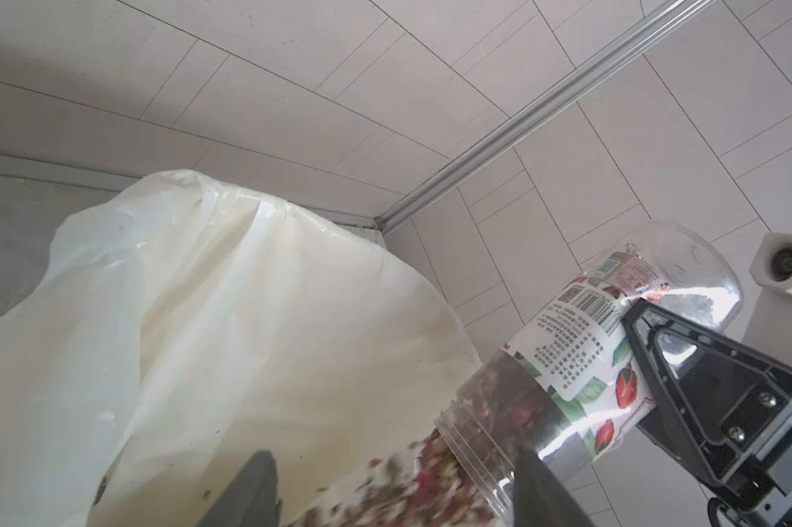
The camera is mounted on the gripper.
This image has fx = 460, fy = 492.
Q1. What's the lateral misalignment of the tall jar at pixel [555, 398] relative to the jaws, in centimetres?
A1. right 8.1 cm

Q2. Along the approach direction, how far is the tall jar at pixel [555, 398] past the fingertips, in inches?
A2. ~4.2 in

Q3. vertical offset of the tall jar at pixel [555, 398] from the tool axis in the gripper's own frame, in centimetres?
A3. down 10.3 cm

